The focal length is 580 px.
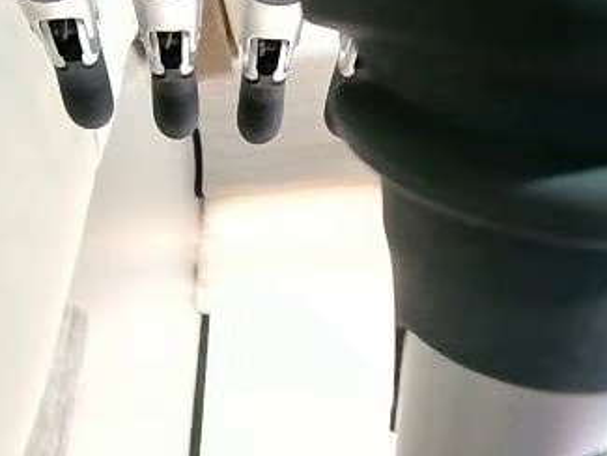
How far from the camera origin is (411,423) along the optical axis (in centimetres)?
7.5

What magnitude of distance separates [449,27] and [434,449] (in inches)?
1.88

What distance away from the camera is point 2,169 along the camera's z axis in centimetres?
43.5

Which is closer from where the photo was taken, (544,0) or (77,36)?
(544,0)

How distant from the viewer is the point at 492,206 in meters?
0.06

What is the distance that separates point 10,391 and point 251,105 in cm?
38.2

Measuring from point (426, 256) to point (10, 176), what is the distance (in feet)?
1.49

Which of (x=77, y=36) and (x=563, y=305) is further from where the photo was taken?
(x=77, y=36)

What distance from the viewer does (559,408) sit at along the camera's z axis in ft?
0.21

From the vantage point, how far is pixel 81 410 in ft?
4.53

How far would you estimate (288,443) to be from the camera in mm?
2212

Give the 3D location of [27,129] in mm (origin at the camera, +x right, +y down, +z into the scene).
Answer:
(-233, -84, 475)

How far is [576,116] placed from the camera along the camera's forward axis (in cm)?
5.6

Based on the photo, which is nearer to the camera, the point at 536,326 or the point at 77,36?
the point at 536,326

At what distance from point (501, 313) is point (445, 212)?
0.01 meters

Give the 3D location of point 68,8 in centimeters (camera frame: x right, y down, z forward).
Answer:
(-5.2, -4.9, 12.7)

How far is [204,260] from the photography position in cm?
250.6

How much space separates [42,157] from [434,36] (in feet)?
1.66

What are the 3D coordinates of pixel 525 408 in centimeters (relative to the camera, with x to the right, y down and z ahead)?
(2.3, 1.9, 6.5)

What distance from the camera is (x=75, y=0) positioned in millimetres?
125

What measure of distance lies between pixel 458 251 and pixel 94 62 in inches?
4.65
